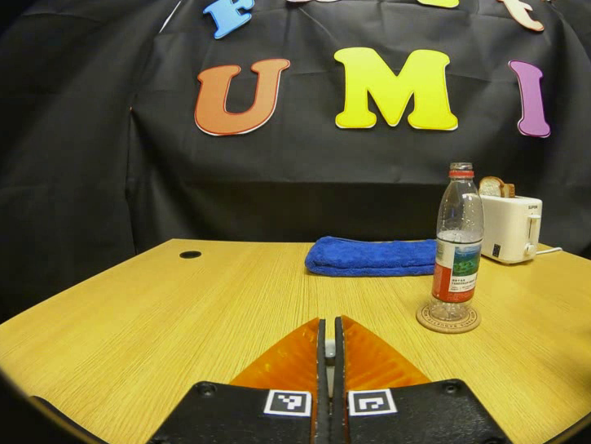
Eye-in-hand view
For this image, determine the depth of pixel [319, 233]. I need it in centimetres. Approximately 67.9 centimetres
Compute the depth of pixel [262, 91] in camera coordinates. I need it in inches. Approximately 26.5 inches
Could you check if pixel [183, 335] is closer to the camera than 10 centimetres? No
